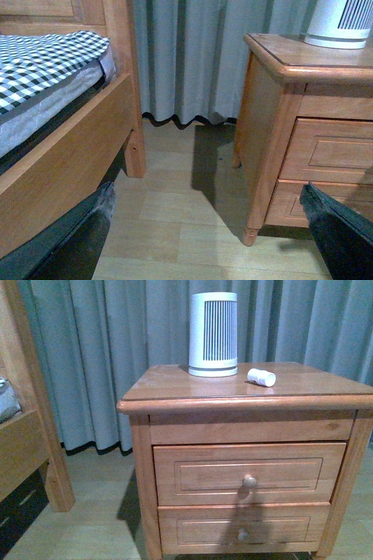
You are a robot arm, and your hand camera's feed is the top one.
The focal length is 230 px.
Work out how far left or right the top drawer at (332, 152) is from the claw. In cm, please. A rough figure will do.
right: 27
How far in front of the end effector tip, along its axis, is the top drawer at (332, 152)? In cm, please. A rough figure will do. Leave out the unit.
29
